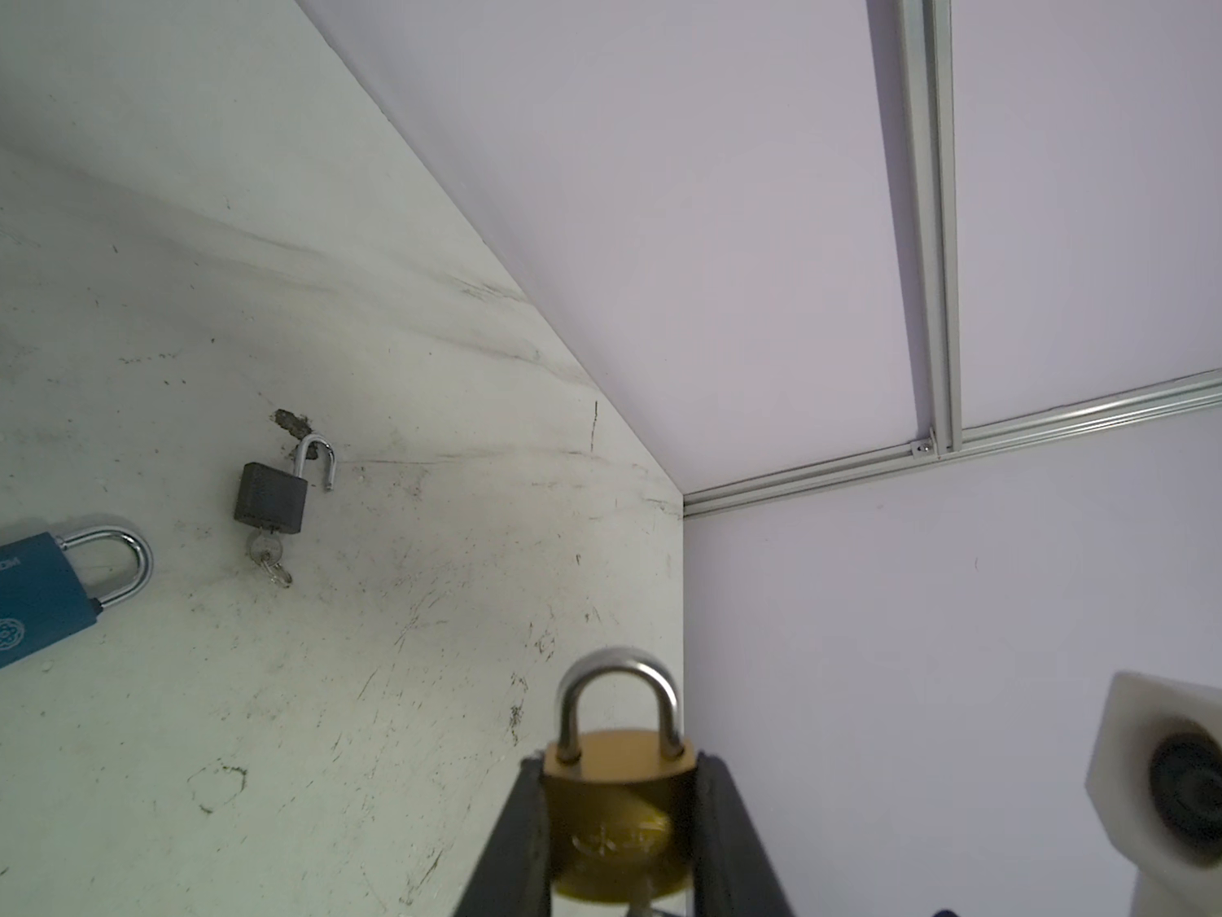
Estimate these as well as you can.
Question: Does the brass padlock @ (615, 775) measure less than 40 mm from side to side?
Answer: yes

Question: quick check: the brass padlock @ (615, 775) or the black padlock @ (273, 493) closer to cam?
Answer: the brass padlock

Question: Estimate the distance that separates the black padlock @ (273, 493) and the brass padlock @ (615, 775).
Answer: approx. 10.9 in

